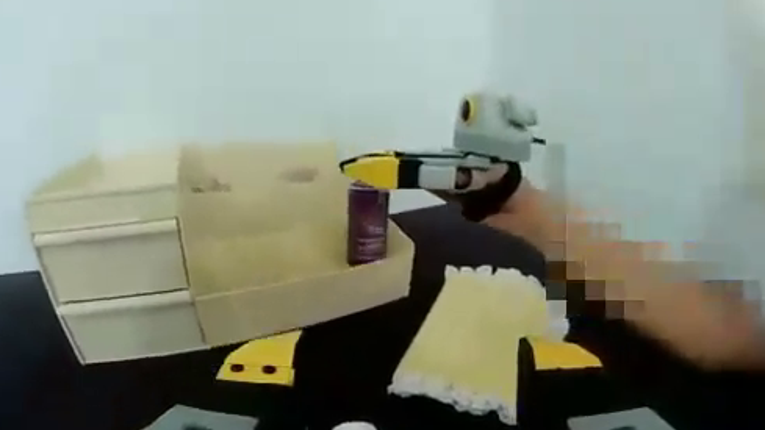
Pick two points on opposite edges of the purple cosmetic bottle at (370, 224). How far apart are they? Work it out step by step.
Actual span ≈ 3.8 cm
Endpoints: (348, 224), (387, 224)
Span in pixels = 387 - 348 = 39 px
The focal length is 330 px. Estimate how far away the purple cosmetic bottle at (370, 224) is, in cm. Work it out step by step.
Distance = focal length * actual span / span in pixels = 330 * 3.8 / 39 = 32.2 cm
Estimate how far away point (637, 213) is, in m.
0.467
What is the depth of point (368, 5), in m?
0.479
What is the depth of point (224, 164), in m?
0.360
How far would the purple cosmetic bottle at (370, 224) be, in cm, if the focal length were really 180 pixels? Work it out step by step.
Distance = focal length * actual span / span in pixels = 180 * 3.8 / 39 = 17.5 cm
